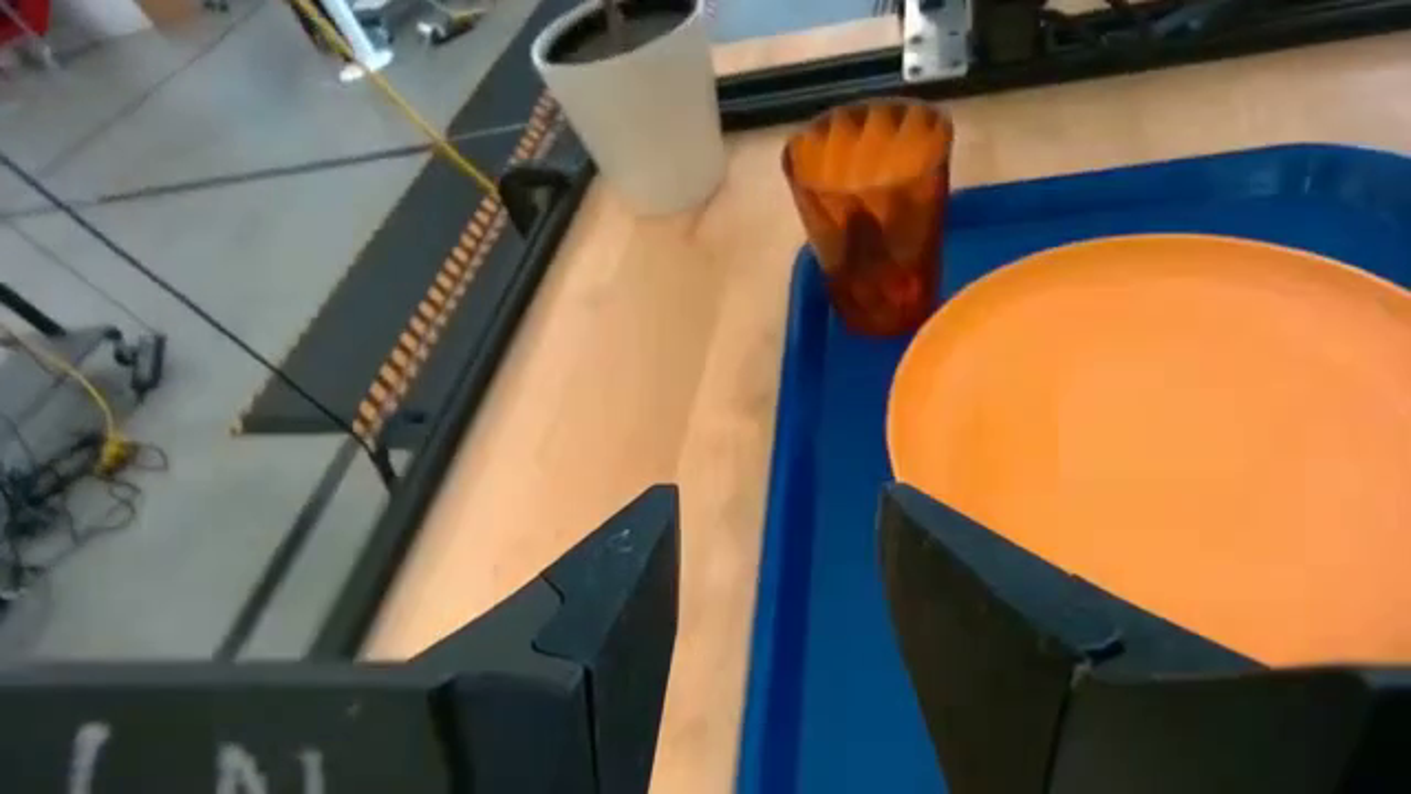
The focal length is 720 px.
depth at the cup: 369 mm
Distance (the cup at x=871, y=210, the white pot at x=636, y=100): 212 mm
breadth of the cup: 77 mm
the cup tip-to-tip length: 132 mm
